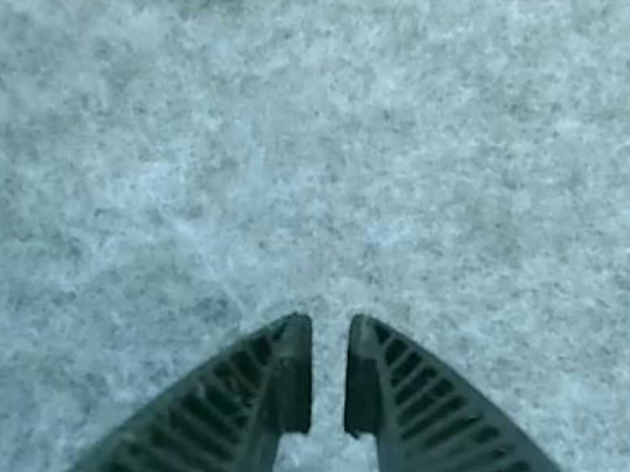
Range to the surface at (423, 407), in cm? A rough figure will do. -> 10
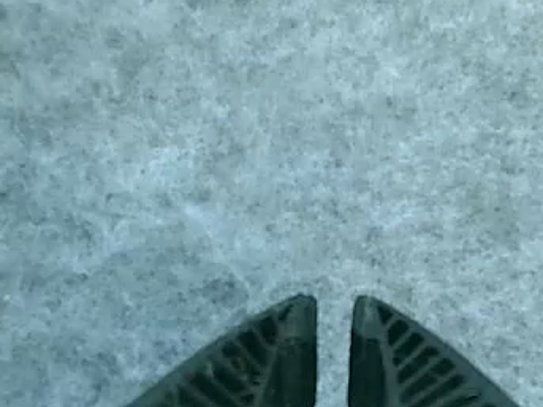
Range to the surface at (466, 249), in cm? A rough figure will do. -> 15
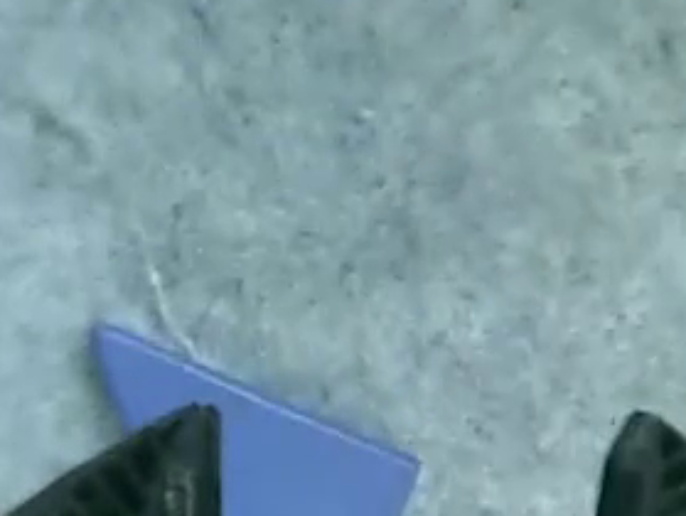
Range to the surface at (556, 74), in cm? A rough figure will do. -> 16
